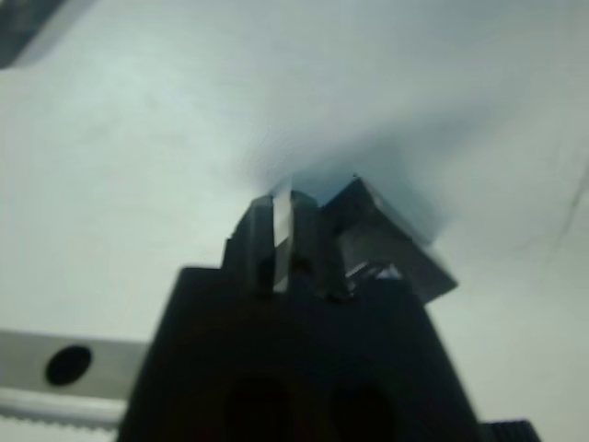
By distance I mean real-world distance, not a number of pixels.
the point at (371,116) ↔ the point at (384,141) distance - 1.2 cm
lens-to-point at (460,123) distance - 10.5 cm
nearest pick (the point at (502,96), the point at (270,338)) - the point at (270,338)
